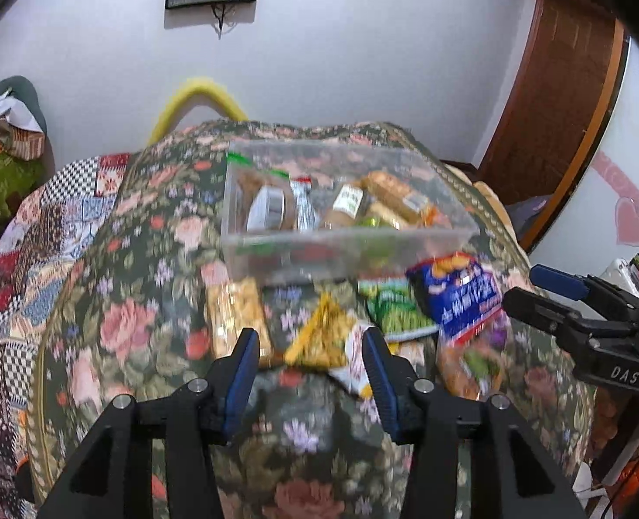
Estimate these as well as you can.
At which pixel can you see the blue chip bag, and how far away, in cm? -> [464, 299], 22.1 cm
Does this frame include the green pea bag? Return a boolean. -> true
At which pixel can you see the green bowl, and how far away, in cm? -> no green bowl in this image
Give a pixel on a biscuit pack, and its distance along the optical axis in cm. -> [236, 316], 19.6 cm
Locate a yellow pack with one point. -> [323, 331]
